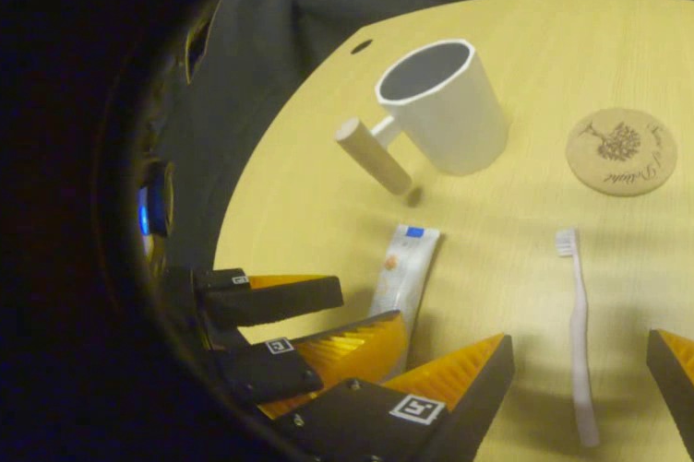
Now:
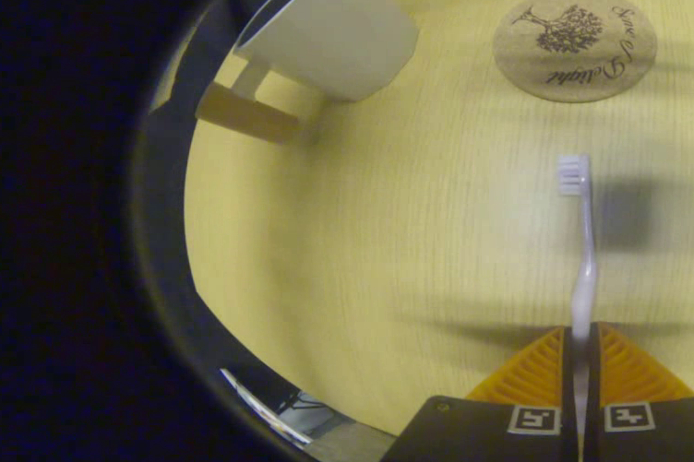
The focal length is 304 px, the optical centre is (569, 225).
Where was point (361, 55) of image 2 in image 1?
[473, 141]
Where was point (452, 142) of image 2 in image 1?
[535, 217]
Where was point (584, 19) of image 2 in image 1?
[628, 135]
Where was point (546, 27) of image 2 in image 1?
[603, 139]
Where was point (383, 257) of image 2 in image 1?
[467, 295]
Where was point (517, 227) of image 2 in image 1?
[579, 279]
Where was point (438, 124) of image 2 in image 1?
[525, 203]
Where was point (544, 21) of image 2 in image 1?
[602, 135]
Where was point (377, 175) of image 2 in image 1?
[472, 234]
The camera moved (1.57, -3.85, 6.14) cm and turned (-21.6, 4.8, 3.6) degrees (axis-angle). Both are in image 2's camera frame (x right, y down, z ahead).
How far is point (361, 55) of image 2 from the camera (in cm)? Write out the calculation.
Match in image 1: (473, 141)
Lens distortion: too large to triangulate
Depth ≈ 11.0 cm
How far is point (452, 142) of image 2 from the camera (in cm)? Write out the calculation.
Match in image 1: (535, 217)
Lens distortion: too large to triangulate
Depth ≈ 15.3 cm
